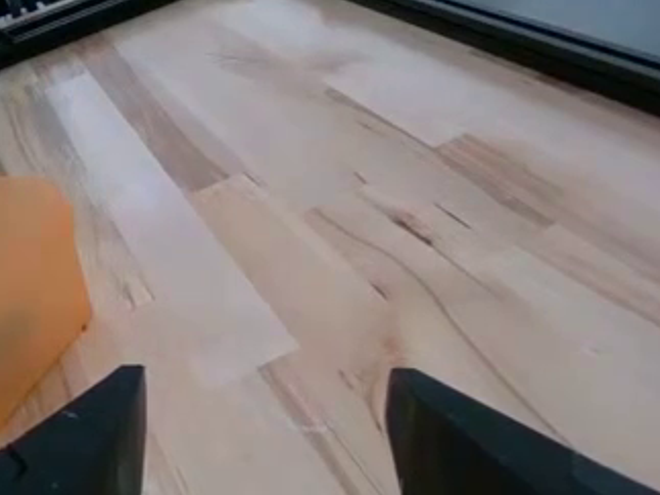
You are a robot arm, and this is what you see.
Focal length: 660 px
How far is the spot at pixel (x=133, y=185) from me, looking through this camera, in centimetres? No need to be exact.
40 cm

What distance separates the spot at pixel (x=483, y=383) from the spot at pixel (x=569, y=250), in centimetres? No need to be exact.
8 cm

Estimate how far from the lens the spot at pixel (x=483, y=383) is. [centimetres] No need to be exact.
25 cm

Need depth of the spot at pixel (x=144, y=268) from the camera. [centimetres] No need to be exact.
33 cm

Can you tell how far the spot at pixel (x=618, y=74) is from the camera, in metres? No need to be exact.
0.40 m

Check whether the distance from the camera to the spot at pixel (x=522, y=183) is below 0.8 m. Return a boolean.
True

